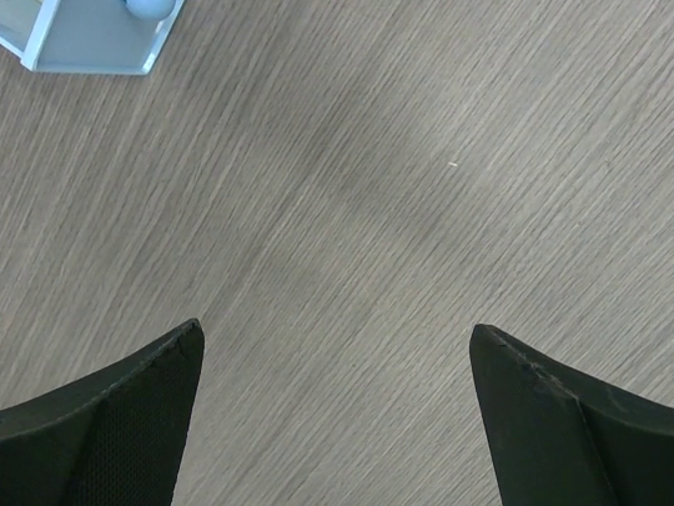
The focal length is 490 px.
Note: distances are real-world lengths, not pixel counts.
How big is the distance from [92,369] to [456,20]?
0.264 m

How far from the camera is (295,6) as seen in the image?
8.67 inches

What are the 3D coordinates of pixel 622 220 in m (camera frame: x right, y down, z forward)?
(0.136, -0.015, 0.228)

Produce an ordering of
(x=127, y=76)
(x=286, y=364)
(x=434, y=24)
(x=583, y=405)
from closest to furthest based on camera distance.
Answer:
(x=583, y=405) < (x=434, y=24) < (x=127, y=76) < (x=286, y=364)

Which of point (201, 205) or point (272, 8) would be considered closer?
point (272, 8)

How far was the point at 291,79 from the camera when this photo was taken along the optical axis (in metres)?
0.228

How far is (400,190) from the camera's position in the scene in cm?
23.6

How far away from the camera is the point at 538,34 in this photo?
0.694ft

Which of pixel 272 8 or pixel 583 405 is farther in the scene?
pixel 272 8

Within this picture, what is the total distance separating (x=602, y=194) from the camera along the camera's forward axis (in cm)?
22.6

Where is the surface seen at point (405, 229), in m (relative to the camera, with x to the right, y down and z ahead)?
(0.033, -0.011, 0.241)

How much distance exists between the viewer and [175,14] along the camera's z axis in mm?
224

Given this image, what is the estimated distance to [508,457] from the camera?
11.5 centimetres

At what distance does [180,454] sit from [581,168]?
8.02 inches

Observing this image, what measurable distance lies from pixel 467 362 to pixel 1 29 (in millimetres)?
242

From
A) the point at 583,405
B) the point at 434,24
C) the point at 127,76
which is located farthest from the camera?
the point at 127,76

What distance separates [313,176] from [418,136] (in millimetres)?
53

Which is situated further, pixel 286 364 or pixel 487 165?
pixel 286 364

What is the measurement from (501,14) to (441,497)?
0.256 m

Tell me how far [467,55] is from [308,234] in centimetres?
11.0

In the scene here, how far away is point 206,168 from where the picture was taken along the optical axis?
244 millimetres

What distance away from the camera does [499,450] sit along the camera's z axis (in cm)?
12.2

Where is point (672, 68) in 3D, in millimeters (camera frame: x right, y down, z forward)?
(146, -80, 209)
